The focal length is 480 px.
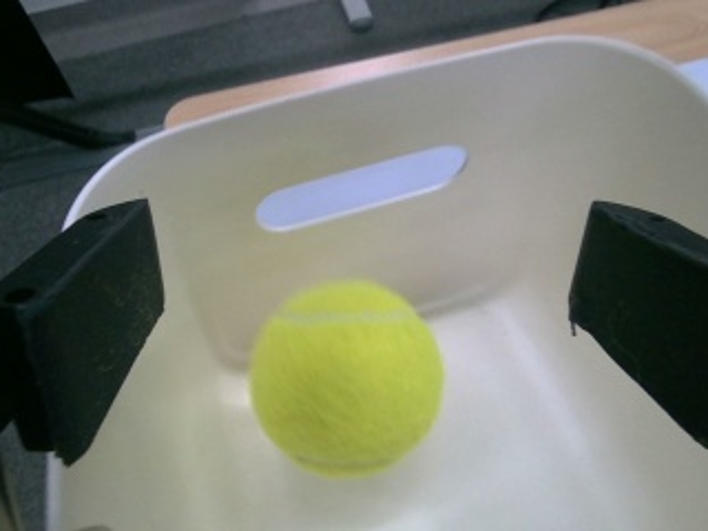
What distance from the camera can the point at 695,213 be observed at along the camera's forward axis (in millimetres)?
148

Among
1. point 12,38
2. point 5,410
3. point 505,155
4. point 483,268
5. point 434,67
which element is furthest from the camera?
point 12,38

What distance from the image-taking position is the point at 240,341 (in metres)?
0.241

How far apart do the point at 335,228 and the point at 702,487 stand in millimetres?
172

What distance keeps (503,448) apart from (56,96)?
1.270m

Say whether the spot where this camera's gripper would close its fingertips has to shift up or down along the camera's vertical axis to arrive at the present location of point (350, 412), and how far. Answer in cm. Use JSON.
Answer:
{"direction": "down", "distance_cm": 5.7}

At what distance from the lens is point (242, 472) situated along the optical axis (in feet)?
0.727

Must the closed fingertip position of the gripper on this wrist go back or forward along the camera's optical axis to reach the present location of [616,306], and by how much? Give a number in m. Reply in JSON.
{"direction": "back", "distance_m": 0.023}

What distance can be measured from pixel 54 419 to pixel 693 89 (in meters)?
0.170

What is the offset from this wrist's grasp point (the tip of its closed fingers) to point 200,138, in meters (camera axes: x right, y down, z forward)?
(-0.046, -0.033, 0.033)

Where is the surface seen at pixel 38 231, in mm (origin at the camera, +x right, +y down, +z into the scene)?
(-745, -81, 1101)

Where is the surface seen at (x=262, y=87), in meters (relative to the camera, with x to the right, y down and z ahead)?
(-0.070, -0.137, 0.365)

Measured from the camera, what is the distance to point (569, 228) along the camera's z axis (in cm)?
20.9

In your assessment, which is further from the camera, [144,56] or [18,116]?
[144,56]

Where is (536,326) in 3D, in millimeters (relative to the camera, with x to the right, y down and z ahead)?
(93, 31, 249)

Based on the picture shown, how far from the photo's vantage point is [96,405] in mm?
73

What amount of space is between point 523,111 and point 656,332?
0.116m

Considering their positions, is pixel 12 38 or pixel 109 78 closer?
pixel 12 38

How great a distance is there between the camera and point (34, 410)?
0.210 ft

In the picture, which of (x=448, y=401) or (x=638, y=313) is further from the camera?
(x=448, y=401)

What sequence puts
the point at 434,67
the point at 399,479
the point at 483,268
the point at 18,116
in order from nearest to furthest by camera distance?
1. the point at 434,67
2. the point at 399,479
3. the point at 483,268
4. the point at 18,116

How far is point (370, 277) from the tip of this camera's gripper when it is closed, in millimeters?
128

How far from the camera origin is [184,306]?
201 mm

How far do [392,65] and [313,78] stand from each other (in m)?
0.068

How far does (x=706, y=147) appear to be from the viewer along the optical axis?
13.9 centimetres

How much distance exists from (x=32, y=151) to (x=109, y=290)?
1435mm

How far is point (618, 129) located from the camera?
0.161m
